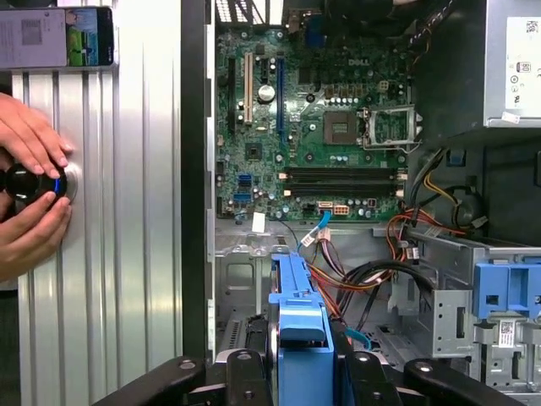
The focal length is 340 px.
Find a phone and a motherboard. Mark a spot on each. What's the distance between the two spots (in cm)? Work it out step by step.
Phone: pixel (59, 37), depth ≈ 42.3 cm
Motherboard: pixel (316, 134), depth ≈ 42.5 cm
Difference across the image ≈ 35.1 cm
Depth difference = 42.5 - 42.3 = 0.2 cm
Straight-line distance = sqrt(difference across the image^2 + depth difference^2) = sqrt(35.1^2 + 0.2^2) = 35.1 cm
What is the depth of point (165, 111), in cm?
44.0
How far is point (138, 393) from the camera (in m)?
0.090
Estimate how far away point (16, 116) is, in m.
0.401
